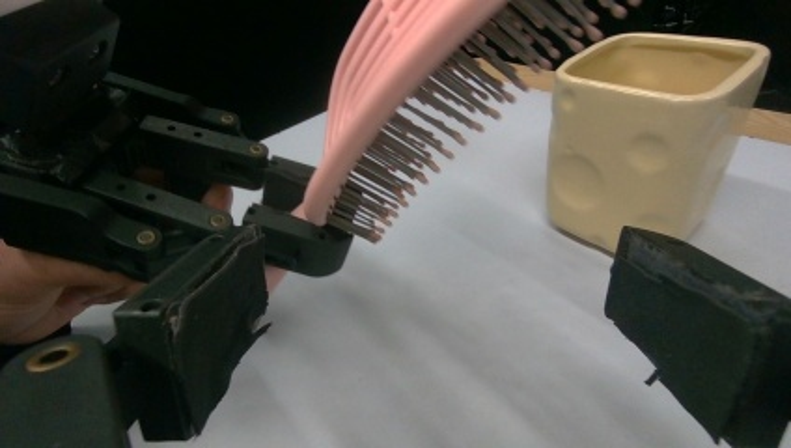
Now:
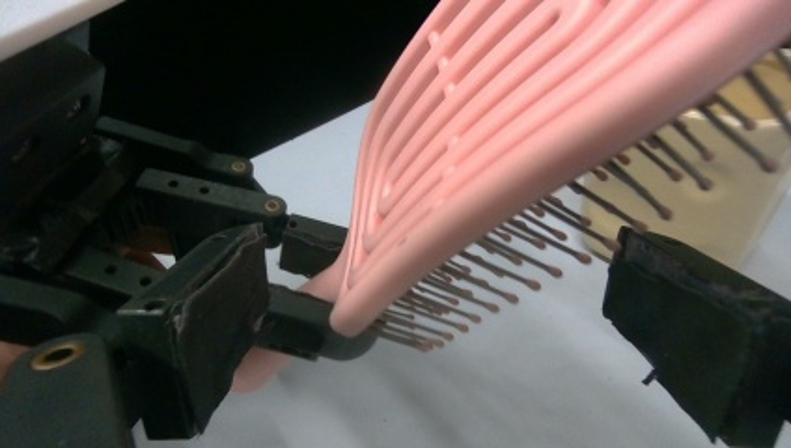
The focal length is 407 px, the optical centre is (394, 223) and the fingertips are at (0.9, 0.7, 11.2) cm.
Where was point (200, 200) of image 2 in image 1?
[194, 142]
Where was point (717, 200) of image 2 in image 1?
[658, 172]
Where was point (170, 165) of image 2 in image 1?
[168, 113]
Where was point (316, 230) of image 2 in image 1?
[294, 169]
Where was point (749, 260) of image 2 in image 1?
[696, 234]
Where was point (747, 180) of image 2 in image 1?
[682, 152]
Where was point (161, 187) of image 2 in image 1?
[161, 130]
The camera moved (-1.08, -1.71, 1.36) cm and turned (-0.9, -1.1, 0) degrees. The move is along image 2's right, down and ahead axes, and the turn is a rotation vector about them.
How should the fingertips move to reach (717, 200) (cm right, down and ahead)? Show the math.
Match in image 1: (658, 172)
Lens distortion: small
Corrected for the turn = (658, 172) rotated by (0.9, 1.1, 0) degrees = (670, 165)
Parallax in x = 670 - 717 = -47 px
Pixels from centre = 670 - 394 = 276 px
Depth = (focal length * move right - pixels from centre * move ahead) / parallax = (407 * (-1.08) - 276 * 1.36) / (-47) = (-439.56 - 375.36) / (-47) = -814.92 / (-47) = 17.3 cm
Right of the camera ≈ 13.9 cm
Down from the camera ≈ -1.0 cm
Offset = (right, down, depth) - fingertips = (13.9, -1.0, 17.3) - (0.9, 0.7, 11.2) = (13.0, -1.7, 6.1) cm
If I closed now, would that point be between the fingertips? no
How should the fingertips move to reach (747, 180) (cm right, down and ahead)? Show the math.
Match in image 1: (682, 152)
Lens distortion: small
Corrected for the turn = (682, 152) rotated by (0.9, 1.1, 0) degrees = (695, 144)
Parallax in x = 695 - 747 = -52 px
Pixels from centre = 695 - 394 = 301 px
Depth = (focal length * move right - pixels from centre * move ahead) / parallax = (407 * (-1.08) - 301 * 1.36) / (-52) = (-439.56 - 409.36) / (-52) = -848.92 / (-52) = 16.3 cm
Right of the camera ≈ 14.3 cm
Down from the camera ≈ -1.7 cm
Offset = (right, down, depth) - fingertips = (14.3, -1.7, 16.3) - (0.9, 0.7, 11.2) = (13.4, -2.4, 5.1) cm
If I closed now, would that point be between the fingertips? no
